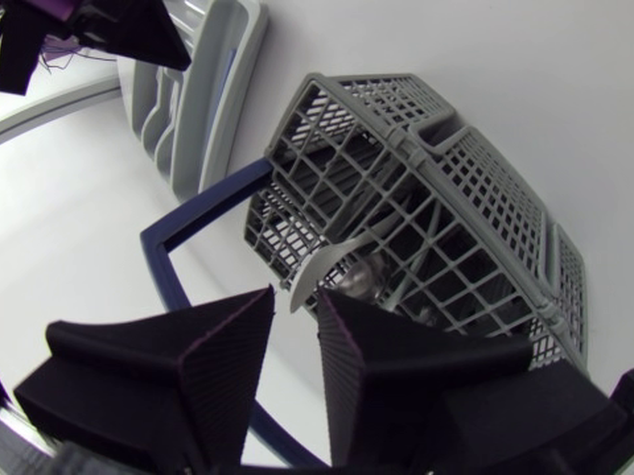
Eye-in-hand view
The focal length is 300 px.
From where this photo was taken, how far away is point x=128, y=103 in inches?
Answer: 24.4
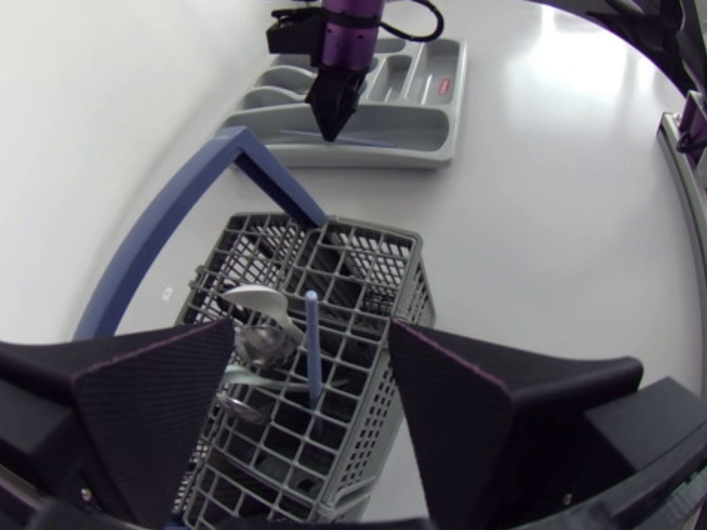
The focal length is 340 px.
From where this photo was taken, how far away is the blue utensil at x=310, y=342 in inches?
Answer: 4.8
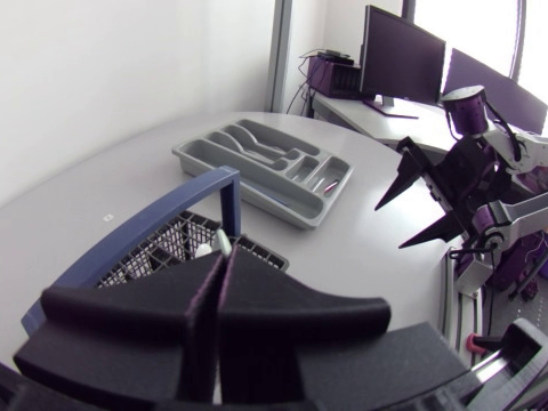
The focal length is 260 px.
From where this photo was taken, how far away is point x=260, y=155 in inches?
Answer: 26.4
